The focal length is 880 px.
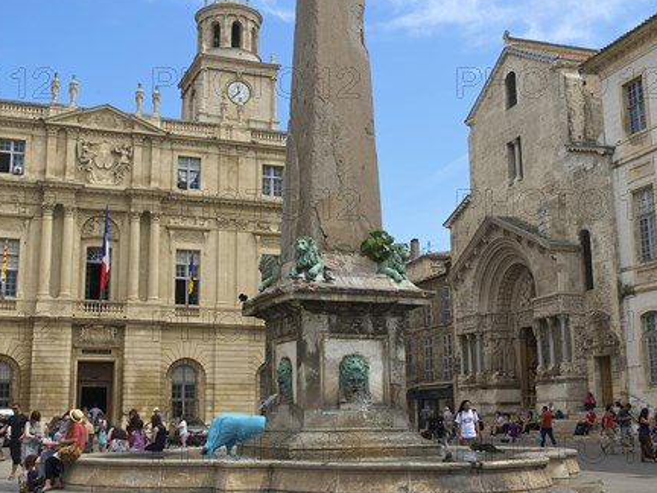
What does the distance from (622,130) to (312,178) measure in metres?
18.0

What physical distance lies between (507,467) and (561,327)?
19463mm

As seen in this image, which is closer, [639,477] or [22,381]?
[639,477]

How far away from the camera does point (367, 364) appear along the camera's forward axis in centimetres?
1065

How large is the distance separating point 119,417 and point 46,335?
4.71 m

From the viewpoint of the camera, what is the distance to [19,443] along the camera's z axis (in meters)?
16.2

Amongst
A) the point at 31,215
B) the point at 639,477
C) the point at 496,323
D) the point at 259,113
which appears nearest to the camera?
the point at 639,477

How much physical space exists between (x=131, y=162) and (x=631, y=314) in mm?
23470

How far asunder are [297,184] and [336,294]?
6.26ft

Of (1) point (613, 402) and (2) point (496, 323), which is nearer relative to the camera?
(1) point (613, 402)

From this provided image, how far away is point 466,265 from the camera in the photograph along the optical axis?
110 ft

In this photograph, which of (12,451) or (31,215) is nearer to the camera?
(12,451)

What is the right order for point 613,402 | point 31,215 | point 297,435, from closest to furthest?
1. point 297,435
2. point 613,402
3. point 31,215

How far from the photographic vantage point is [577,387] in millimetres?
27636

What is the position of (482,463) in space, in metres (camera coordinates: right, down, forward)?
(1.62, 2.28, 9.26)

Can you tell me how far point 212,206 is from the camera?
4072 cm

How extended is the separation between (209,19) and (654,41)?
106 feet

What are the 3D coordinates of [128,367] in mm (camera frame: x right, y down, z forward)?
(-8685, 5250, 37782)

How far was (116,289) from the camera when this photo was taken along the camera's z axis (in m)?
38.8

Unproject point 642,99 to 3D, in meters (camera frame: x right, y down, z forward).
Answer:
(9.25, -4.33, 26.13)

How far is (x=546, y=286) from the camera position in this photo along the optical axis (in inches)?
1129

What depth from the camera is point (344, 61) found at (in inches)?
462

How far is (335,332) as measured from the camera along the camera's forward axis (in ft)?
34.8
